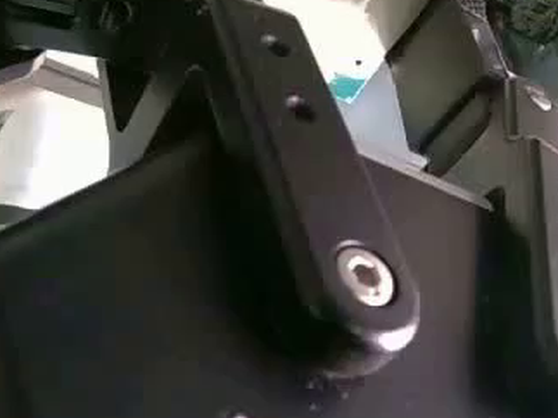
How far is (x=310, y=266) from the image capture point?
0.068m

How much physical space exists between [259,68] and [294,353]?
3.7 centimetres

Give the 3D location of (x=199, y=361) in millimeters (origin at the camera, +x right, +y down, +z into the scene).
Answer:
(-7, 14, 65)

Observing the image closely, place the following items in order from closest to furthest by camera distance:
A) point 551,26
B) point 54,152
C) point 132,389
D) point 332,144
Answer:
point 132,389 → point 332,144 → point 551,26 → point 54,152

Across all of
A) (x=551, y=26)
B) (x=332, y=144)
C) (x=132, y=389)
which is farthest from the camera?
(x=551, y=26)

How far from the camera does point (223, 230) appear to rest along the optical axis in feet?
0.257

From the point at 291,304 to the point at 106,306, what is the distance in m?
0.018

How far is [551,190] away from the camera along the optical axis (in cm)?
10.1

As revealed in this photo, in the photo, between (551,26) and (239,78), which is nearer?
(239,78)

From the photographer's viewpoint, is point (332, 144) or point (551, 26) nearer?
point (332, 144)

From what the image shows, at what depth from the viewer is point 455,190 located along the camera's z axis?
105mm

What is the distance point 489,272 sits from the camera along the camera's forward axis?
93 millimetres

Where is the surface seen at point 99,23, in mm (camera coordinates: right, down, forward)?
(-30, -31, 115)

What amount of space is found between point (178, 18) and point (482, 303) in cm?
5.9

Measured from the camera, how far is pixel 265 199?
0.245ft

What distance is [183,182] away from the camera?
8.1cm

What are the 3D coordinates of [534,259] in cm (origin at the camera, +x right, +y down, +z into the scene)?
(3.4, 0.7, 8.9)

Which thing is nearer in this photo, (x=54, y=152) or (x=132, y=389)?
(x=132, y=389)

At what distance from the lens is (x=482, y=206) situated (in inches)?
4.17

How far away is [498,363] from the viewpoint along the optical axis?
0.269 feet

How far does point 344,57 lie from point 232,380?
127 millimetres

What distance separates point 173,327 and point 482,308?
0.042 m
